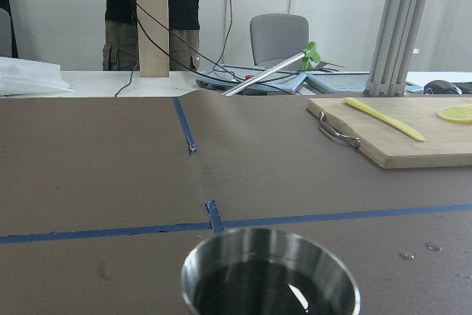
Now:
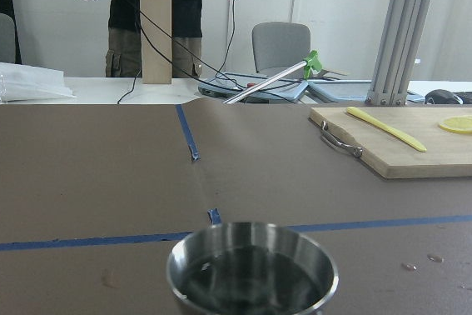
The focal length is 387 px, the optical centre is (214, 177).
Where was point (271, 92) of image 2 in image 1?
[269, 84]
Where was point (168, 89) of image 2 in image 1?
[166, 82]
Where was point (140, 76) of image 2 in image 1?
[137, 69]
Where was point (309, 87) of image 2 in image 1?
[307, 79]
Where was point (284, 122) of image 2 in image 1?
[282, 114]
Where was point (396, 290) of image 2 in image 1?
[394, 279]
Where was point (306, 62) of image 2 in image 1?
[304, 54]
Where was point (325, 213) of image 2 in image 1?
[322, 204]
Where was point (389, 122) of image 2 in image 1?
[387, 113]
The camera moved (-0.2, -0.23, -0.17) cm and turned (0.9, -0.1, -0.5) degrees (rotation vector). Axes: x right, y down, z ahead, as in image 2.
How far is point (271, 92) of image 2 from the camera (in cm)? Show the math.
Same point in image 1: (269, 84)
Lens distortion: small
Corrected for the turn = (269, 84) rotated by (-0.9, 0.1, 0.5) degrees = (270, 91)
Parallax in x = 270 − 271 = -1 px, too small to triangulate
Depth by eye ≈ 109.1 cm
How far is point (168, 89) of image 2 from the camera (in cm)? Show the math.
Same point in image 1: (166, 82)
Lens distortion: small
Corrected for the turn = (166, 82) rotated by (-0.9, 0.1, 0.5) degrees = (168, 88)
Parallax in y = 88 − 89 = -1 px, too small to triangulate
Depth by eye ≈ 120.2 cm
